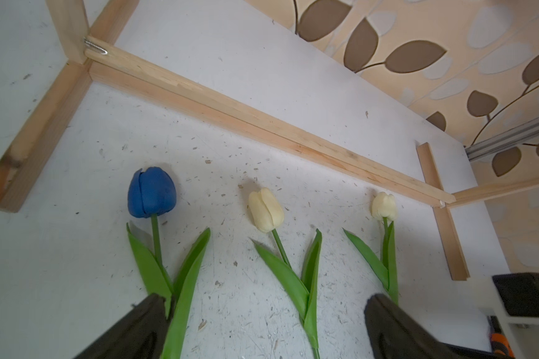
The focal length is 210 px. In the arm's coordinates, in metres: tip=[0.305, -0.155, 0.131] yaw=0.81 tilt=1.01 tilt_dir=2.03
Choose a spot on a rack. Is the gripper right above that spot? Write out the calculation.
Rack: at (260, 119)
Where the gripper would land: (205, 300)
Offset right in the image ≈ 0.030 m
Offset up in the image ≈ 0.175 m
Image right, in the arm's axes = (cos(yaw), sin(yaw)) = (cos(0.81), sin(0.81)) = (0.689, 0.724)
Image up, in the arm's axes = (-sin(yaw), cos(yaw)) = (-0.724, 0.689)
Move = offset right × image right + offset up × image up = 0.030 × (0.689, 0.724) + 0.175 × (-0.724, 0.689) = (-0.106, 0.142) m
New position = tip + move = (0.305, -0.155) + (-0.106, 0.142) = (0.199, -0.013) m
Distance to move = √((-0.106)² + 0.142²) = 0.177 m
Lined up (within 0.02 m)? 0.177 ≥ 0.02, so no
